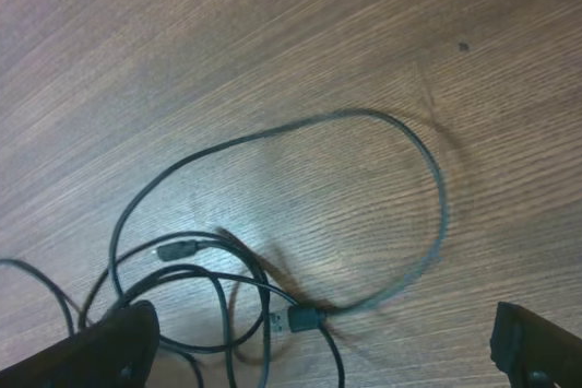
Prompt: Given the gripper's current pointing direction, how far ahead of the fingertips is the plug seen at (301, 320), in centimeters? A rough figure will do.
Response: Around 9 centimeters.

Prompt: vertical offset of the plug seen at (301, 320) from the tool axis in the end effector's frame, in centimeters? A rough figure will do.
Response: Down: 9 centimeters.

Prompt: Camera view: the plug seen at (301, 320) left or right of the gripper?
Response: Left.

